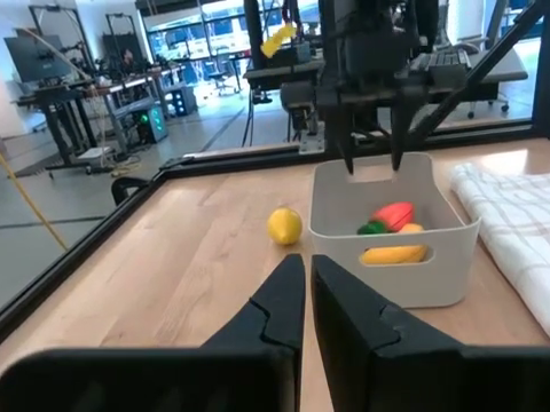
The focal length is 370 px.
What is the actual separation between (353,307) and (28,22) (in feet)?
19.675

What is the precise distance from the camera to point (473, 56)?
3.901 feet

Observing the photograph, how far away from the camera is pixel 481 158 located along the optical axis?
61.3 centimetres

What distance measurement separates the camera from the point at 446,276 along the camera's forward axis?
30.2 cm

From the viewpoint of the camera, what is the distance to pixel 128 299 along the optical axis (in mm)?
406

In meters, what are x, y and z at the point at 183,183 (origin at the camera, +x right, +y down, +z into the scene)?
(-0.179, -0.044, 0.730)

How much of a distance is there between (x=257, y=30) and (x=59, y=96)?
138.93 inches

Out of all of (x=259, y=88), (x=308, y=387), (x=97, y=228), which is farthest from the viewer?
(x=259, y=88)

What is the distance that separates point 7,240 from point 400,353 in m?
3.485

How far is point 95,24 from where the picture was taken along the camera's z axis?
4.477m

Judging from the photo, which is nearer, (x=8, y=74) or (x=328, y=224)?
(x=328, y=224)

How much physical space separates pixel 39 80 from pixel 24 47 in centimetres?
32.1

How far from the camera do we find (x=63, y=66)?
3901 mm

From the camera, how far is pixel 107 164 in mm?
4222

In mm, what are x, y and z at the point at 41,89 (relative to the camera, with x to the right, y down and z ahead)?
(-2397, -1195, 3794)

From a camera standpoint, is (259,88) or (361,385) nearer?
(361,385)

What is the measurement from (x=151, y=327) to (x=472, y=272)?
31.4cm

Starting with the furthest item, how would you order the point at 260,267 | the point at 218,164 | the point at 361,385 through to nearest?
the point at 218,164 → the point at 260,267 → the point at 361,385

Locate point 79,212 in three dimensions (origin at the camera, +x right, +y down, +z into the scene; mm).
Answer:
(-1666, 54, 3150)

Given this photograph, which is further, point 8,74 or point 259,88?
point 8,74

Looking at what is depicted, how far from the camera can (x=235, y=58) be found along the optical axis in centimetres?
485.1

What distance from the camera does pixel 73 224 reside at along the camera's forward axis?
2.897m

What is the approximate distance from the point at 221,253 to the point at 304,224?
0.380ft
